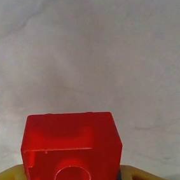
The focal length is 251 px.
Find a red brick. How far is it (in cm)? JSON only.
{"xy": [70, 177], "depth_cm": 8.0}
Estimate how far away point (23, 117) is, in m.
0.15
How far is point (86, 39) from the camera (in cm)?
13.5
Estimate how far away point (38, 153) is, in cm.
7.6
